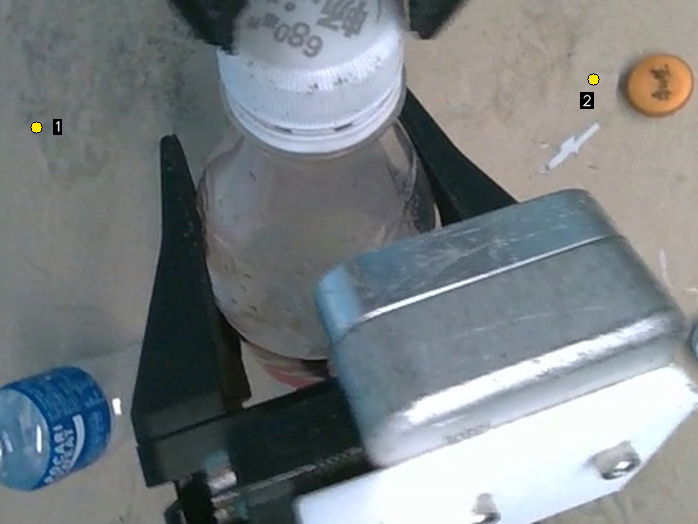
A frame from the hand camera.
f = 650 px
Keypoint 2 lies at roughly 0.33 m from the camera.
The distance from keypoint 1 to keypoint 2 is 0.41 m.
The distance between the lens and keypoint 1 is 0.49 m.
